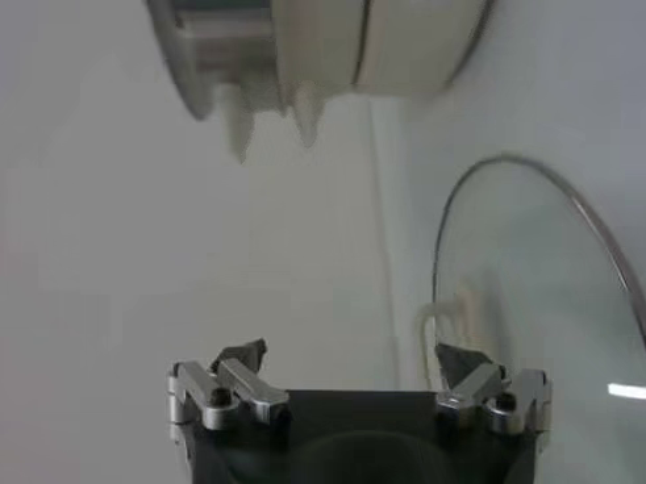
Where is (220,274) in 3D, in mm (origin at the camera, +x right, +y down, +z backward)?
(-158, 50, -673)

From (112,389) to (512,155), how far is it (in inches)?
25.09

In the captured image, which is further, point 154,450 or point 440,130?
point 154,450

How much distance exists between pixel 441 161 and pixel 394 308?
1.031ft

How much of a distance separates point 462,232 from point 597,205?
0.544 feet

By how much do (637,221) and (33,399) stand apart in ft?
2.50

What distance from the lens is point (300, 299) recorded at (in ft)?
2.25

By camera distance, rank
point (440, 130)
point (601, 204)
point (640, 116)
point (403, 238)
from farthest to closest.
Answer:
point (403, 238) → point (440, 130) → point (601, 204) → point (640, 116)

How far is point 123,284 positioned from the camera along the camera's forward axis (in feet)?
2.16

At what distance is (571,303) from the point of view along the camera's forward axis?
0.806 ft

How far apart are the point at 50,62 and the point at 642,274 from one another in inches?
30.21

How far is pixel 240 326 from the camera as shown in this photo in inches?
26.52

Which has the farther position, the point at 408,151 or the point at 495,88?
the point at 408,151

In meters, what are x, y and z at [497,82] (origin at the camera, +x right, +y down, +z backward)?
(0.122, -0.111, -0.297)

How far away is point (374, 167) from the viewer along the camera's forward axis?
2.287 ft

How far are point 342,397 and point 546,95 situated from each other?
20.8 centimetres

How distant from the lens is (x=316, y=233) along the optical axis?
27.15 inches

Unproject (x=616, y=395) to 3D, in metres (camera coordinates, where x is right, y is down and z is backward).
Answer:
(0.153, 0.080, -0.219)

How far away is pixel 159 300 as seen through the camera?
0.66 meters

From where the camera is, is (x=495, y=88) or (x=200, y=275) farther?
(x=200, y=275)

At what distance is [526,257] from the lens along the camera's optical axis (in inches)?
11.24

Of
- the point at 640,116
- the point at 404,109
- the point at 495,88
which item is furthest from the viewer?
the point at 404,109

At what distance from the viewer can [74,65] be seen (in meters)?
0.65
